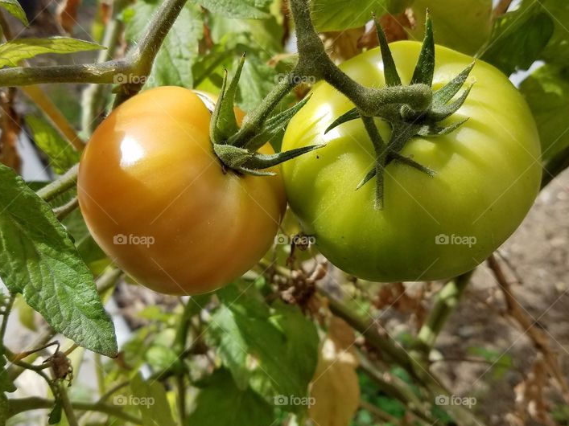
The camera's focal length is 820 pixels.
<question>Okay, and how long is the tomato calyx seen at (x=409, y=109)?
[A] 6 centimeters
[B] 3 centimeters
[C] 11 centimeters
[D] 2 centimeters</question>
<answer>A</answer>
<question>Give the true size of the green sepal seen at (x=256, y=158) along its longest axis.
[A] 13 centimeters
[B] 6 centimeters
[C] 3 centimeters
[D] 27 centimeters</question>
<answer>C</answer>
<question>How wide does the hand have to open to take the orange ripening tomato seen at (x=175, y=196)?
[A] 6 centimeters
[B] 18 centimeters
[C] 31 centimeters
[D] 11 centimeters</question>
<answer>A</answer>
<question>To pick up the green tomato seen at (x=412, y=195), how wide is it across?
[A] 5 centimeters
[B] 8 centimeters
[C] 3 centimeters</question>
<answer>B</answer>
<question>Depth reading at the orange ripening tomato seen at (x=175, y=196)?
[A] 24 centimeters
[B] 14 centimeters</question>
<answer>A</answer>
